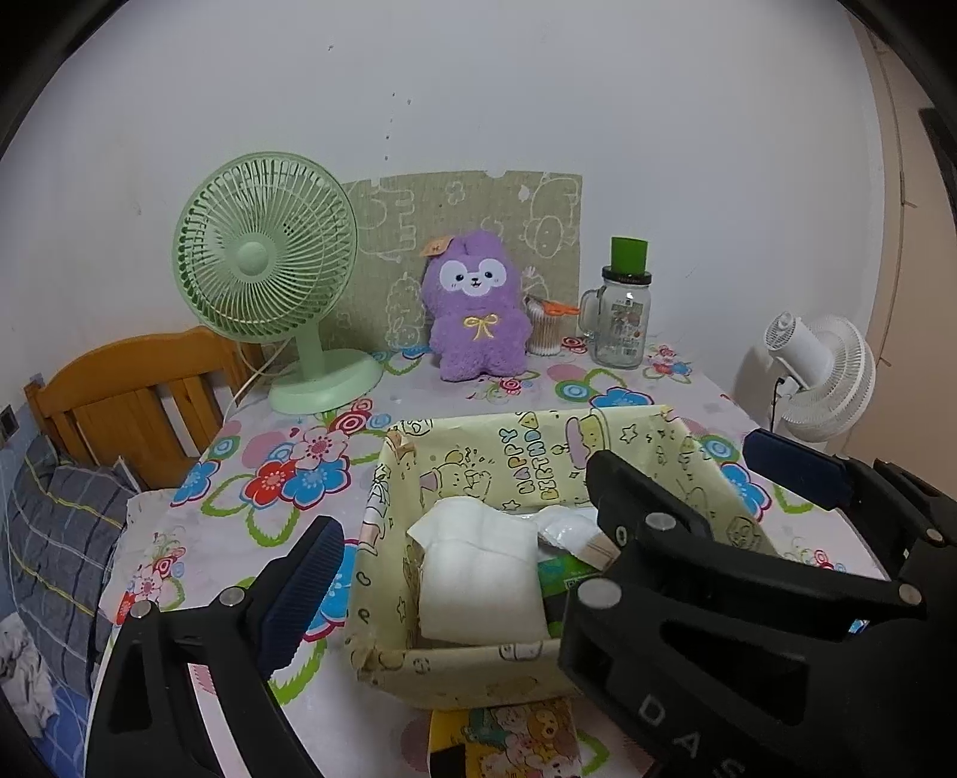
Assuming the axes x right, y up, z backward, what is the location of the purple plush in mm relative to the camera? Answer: [-9, 143, -457]
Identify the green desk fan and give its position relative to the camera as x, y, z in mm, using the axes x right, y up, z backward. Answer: [-214, 152, -289]
